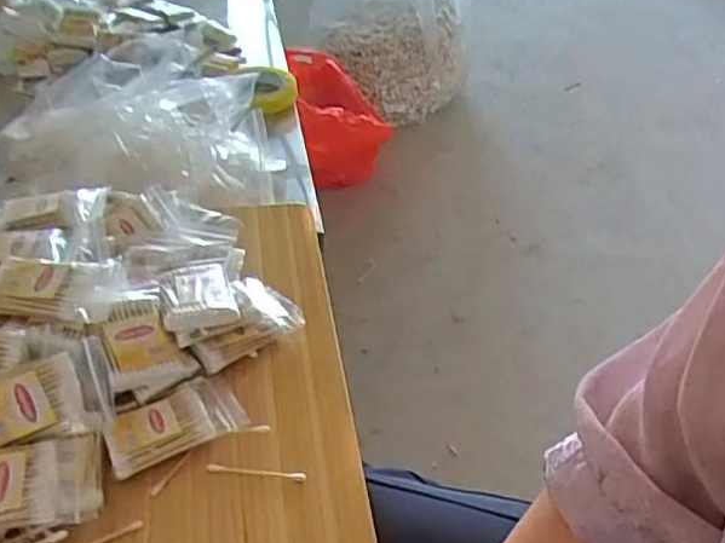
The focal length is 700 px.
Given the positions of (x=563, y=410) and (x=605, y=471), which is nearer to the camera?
(x=605, y=471)

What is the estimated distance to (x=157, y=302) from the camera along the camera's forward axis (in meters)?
0.578

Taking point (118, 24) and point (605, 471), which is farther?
point (118, 24)

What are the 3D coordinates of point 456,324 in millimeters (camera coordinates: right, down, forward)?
(175, 98, 1294)

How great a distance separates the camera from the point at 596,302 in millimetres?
1329

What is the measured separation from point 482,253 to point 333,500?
967 millimetres

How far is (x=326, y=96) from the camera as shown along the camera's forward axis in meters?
1.474

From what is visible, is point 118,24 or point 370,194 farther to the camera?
point 370,194

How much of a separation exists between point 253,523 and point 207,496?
39 millimetres

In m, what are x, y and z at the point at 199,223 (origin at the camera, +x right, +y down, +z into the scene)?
(-0.155, -0.046, 0.685)

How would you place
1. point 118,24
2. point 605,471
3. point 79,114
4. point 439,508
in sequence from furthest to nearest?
point 118,24 > point 79,114 > point 439,508 > point 605,471

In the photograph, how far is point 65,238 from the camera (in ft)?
2.016

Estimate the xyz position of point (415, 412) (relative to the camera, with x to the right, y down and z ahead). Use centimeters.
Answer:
(8.8, 23.3, 115.8)

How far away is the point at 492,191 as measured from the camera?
1532 millimetres

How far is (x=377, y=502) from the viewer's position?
0.520m

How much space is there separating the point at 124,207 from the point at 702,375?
21.59 inches

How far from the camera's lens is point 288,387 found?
0.584 meters

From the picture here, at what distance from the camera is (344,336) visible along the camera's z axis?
125.4 cm

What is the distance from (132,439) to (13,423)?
0.253 feet

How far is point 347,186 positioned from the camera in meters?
1.545

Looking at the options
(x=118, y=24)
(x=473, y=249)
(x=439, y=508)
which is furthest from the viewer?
(x=473, y=249)

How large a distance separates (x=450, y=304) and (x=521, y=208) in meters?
0.323

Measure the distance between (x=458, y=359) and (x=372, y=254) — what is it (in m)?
0.296
